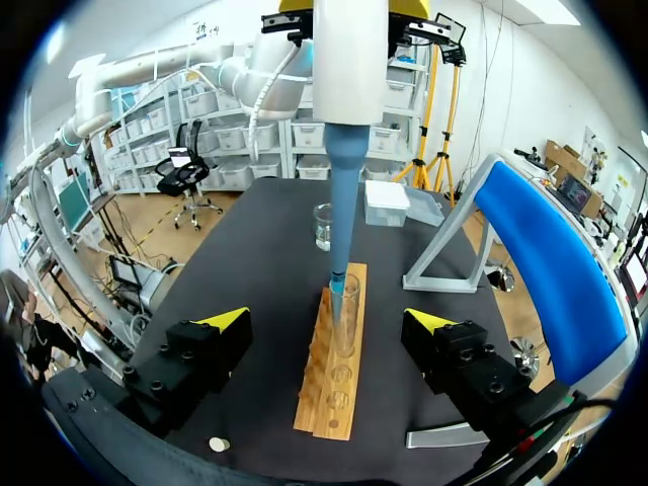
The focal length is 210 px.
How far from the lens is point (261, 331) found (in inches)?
12.20

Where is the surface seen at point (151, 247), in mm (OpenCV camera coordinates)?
(-1705, 110, 1537)

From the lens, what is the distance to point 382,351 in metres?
0.284

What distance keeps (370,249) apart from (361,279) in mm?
182

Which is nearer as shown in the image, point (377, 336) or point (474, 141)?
point (377, 336)

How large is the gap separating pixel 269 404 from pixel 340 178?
29.9 cm

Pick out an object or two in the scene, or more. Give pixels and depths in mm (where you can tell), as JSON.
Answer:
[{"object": "tip box", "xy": [387, 204], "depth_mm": 493}, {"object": "test tube", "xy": [349, 315]}]

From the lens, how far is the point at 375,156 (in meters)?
1.743

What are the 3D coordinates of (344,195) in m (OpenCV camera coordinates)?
(0.007, -0.016, 0.086)

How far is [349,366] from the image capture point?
197 millimetres

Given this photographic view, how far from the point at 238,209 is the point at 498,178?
61.9 cm

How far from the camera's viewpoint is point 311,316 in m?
0.336

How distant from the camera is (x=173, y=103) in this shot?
160.1 centimetres

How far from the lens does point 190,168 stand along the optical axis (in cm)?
154.9

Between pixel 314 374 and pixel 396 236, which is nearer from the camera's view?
pixel 314 374

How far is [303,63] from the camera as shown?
0.244 metres

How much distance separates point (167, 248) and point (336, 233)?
6.703ft

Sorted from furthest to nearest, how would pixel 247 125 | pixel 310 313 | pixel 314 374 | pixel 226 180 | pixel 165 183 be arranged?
pixel 226 180
pixel 247 125
pixel 165 183
pixel 310 313
pixel 314 374
